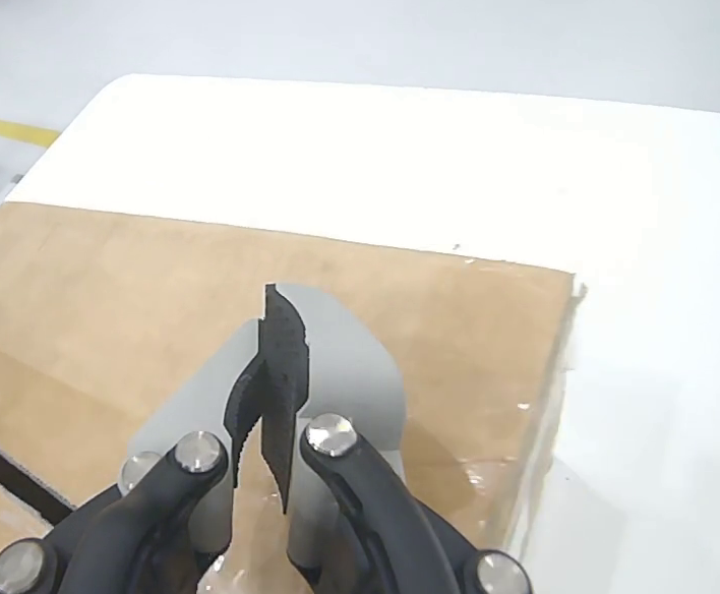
Question: Which is closer to where the photo was taken from, pixel column 490, row 212 or pixel column 112, row 439?
Answer: Pixel column 112, row 439.

Question: Check whether pixel column 339, row 573 lies at a greater depth than pixel column 595, row 299. Answer yes or no.
Answer: No.

Question: What distance is pixel column 32, row 65 from the camera at? Report lengths in meters.
Answer: Roughly 2.515 m.

